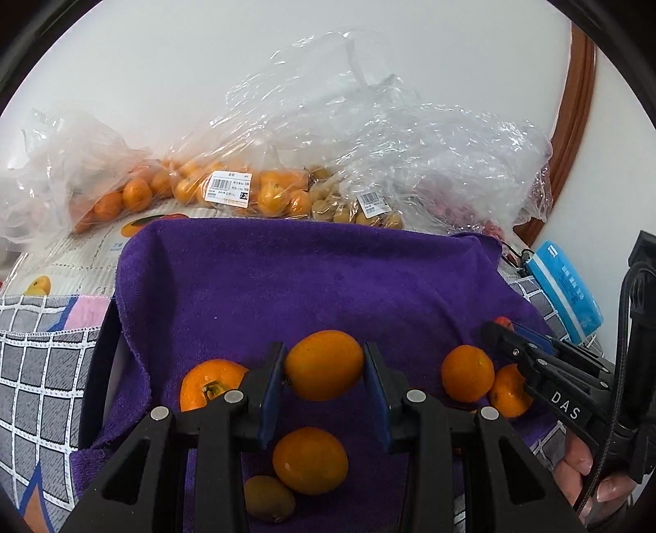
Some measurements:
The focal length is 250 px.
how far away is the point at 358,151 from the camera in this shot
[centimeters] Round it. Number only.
26
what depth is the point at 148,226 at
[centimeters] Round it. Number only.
16
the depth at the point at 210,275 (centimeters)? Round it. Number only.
18
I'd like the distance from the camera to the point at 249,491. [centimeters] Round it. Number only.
8
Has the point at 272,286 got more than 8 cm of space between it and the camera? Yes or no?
yes
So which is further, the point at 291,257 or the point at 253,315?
point at 291,257
